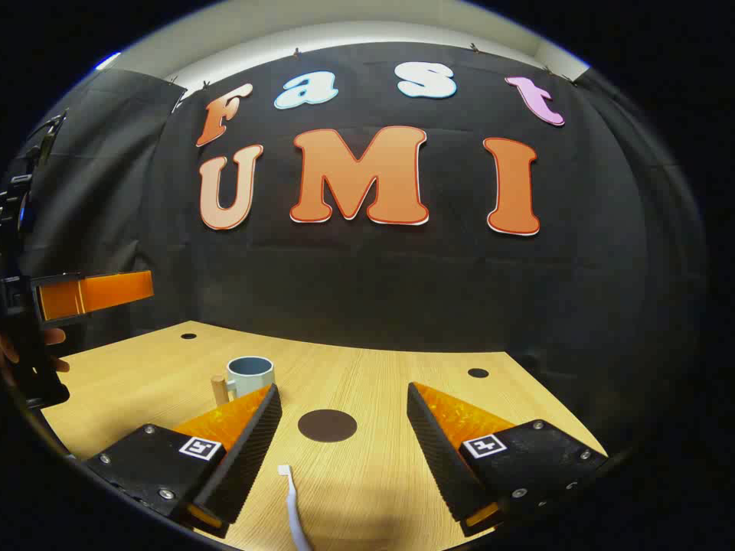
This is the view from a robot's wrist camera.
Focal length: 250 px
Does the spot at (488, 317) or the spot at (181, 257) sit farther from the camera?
spot at (181, 257)
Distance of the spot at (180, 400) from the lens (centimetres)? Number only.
26.2
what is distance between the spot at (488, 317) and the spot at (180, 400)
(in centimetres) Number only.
69.8
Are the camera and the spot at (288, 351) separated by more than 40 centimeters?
yes
